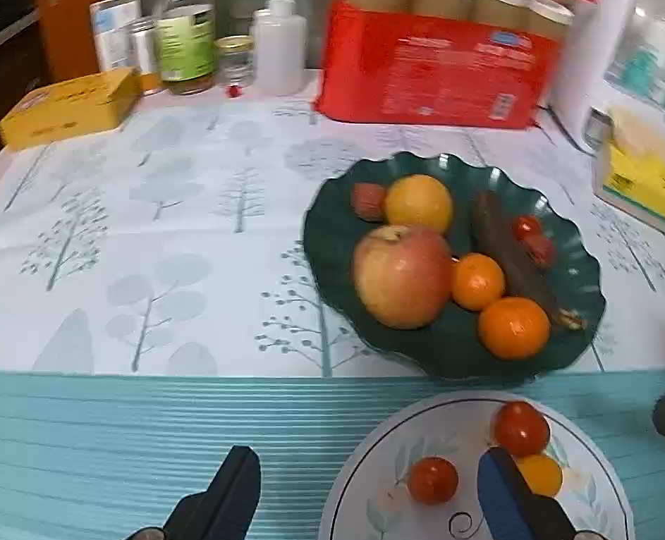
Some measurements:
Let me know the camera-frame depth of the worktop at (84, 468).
210 millimeters
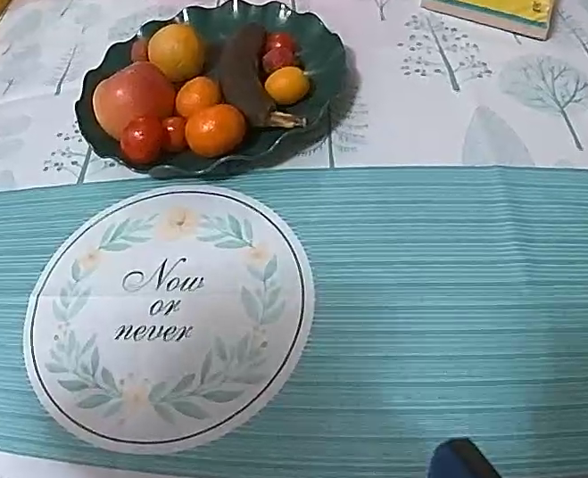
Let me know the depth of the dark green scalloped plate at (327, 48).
469 millimeters
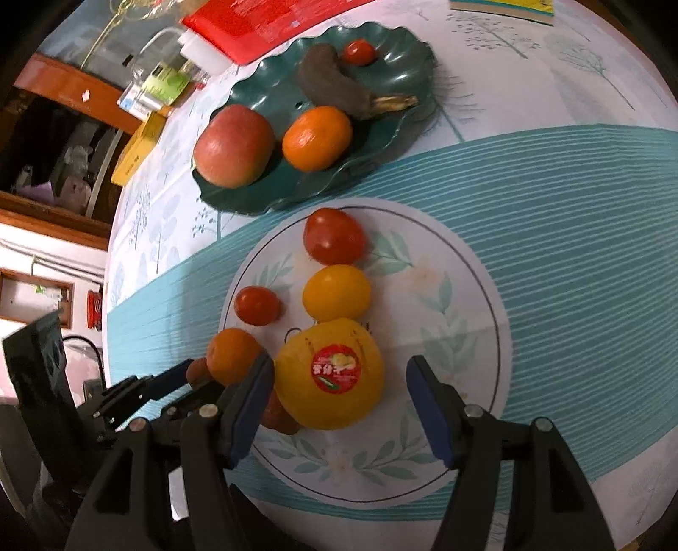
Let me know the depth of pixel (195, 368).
166 millimeters
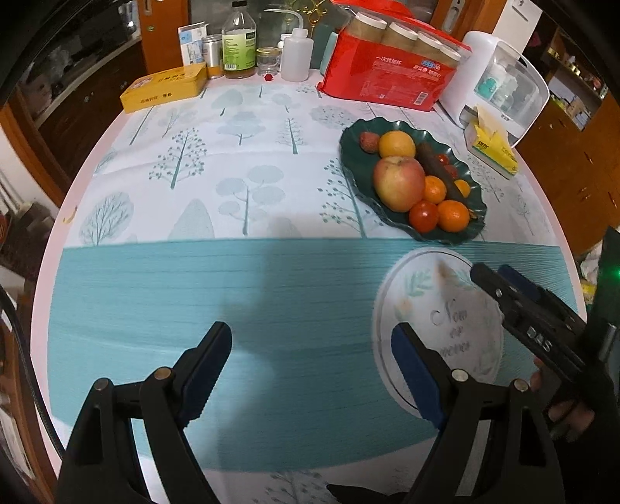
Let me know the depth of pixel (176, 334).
189 millimeters
